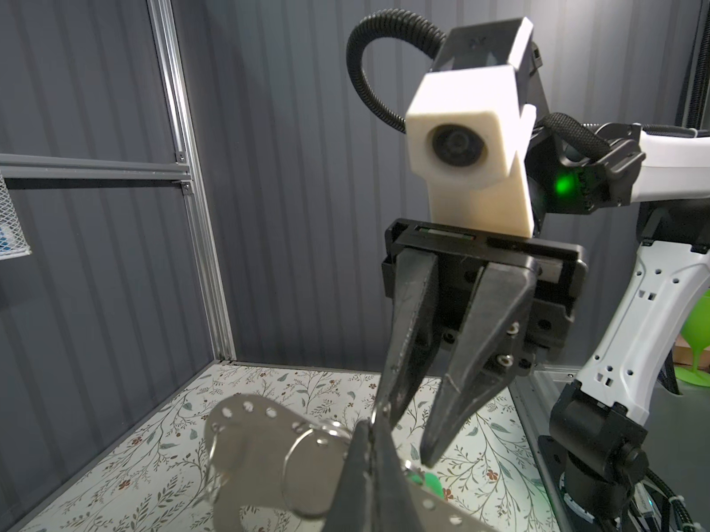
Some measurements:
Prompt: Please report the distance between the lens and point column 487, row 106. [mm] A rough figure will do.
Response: 90

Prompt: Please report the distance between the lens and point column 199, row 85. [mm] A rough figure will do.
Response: 693

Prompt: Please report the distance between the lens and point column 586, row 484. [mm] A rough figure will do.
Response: 346

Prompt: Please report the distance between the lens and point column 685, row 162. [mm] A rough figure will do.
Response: 262

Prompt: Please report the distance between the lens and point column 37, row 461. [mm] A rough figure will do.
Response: 482

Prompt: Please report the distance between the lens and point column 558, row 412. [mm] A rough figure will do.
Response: 356

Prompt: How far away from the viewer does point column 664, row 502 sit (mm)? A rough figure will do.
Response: 361

